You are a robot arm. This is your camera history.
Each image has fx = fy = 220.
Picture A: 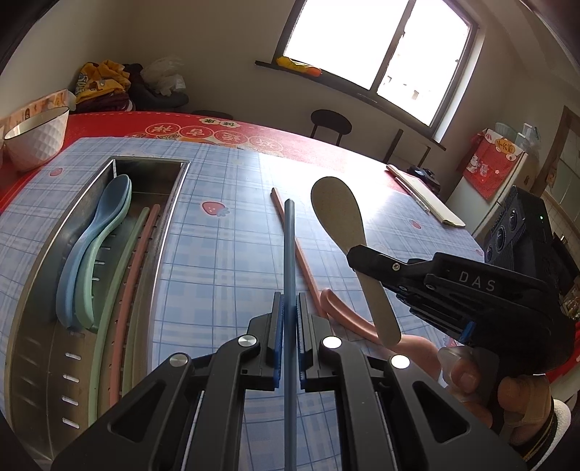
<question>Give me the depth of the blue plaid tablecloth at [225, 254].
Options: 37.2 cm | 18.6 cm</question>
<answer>18.6 cm</answer>
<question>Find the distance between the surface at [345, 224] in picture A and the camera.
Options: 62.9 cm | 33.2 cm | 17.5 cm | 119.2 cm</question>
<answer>17.5 cm</answer>
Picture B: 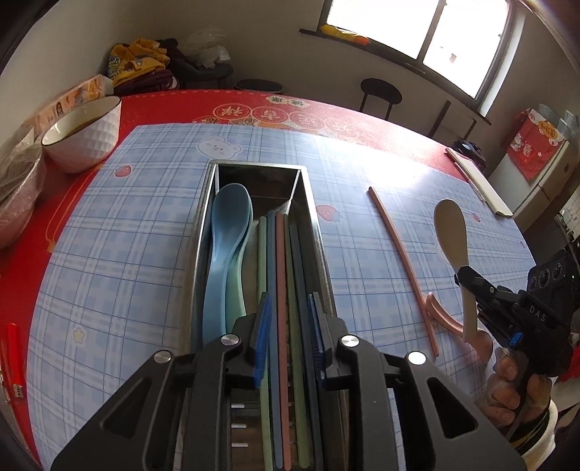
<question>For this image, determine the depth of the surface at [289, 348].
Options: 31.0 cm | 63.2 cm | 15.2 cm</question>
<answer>15.2 cm</answer>
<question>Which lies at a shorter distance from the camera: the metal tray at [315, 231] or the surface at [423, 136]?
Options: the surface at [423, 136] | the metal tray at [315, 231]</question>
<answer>the metal tray at [315, 231]</answer>
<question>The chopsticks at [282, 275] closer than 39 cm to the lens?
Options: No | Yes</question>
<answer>Yes</answer>
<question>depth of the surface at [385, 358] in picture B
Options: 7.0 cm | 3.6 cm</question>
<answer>7.0 cm</answer>
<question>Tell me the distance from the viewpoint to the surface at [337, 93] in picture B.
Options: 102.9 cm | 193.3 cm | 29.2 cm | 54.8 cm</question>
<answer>102.9 cm</answer>
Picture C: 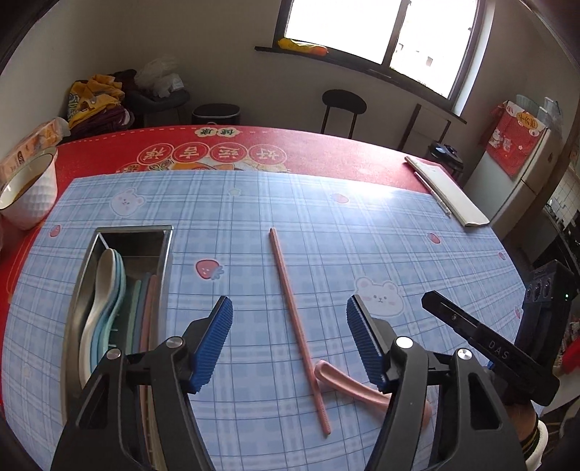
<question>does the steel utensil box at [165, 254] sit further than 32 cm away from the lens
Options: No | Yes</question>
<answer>No</answer>
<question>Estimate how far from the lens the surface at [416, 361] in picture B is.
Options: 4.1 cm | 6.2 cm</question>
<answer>6.2 cm</answer>
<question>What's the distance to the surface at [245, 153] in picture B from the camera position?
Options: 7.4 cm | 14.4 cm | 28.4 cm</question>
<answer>28.4 cm</answer>
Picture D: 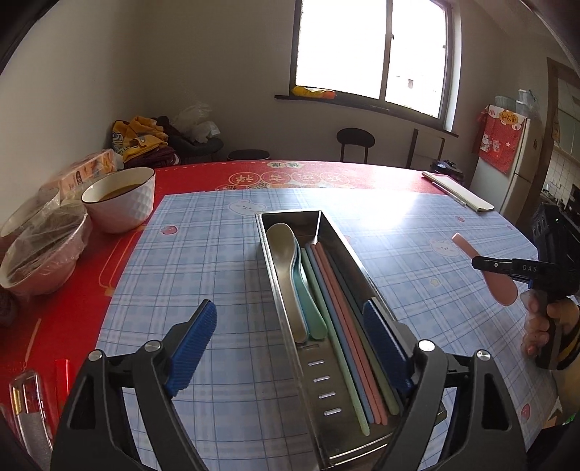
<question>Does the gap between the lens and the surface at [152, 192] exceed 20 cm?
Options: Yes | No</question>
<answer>Yes</answer>
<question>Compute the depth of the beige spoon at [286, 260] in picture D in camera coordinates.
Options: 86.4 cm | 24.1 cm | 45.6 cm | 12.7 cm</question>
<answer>24.1 cm</answer>
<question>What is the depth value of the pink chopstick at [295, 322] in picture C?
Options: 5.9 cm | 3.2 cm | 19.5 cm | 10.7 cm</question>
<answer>19.5 cm</answer>
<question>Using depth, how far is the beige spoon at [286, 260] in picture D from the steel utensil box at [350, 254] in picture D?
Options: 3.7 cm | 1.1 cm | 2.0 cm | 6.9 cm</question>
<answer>6.9 cm</answer>
